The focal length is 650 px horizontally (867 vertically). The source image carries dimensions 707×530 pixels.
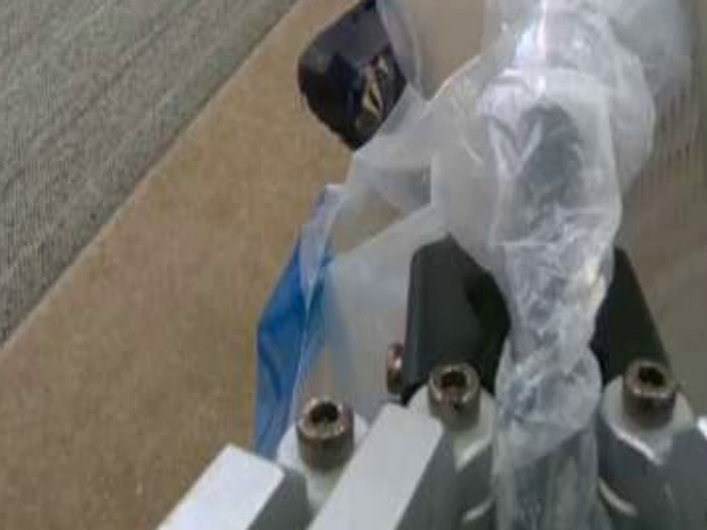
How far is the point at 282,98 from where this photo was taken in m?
0.734

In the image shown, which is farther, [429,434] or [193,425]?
[193,425]

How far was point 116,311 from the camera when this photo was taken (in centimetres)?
57.8

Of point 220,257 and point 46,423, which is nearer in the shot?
point 46,423

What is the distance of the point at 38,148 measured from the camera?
67.1 cm

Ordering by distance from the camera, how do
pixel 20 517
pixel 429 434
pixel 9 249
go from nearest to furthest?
pixel 429 434, pixel 20 517, pixel 9 249

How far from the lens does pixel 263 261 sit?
2.009 ft

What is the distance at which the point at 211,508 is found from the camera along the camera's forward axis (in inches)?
3.21

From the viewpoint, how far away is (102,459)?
510 mm

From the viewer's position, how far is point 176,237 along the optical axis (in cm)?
62.1

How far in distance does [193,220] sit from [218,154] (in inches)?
2.88

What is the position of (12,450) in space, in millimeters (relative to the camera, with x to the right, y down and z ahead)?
(-243, 100, 511)

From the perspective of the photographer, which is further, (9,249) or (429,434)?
(9,249)

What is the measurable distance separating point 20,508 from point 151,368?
0.367ft

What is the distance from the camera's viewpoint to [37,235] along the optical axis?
2.019 ft

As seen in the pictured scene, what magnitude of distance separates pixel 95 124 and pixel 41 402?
9.76 inches

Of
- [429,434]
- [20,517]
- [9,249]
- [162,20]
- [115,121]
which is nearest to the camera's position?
[429,434]

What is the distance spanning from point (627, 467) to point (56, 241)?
1.975ft

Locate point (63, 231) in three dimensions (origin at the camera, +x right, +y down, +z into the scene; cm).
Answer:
(-25.4, -2.4, 62.1)

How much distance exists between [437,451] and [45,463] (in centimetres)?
48.9

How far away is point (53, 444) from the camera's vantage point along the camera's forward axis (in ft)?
1.690

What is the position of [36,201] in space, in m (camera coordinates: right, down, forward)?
(-0.285, -0.045, 0.637)

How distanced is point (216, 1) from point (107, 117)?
0.198 meters
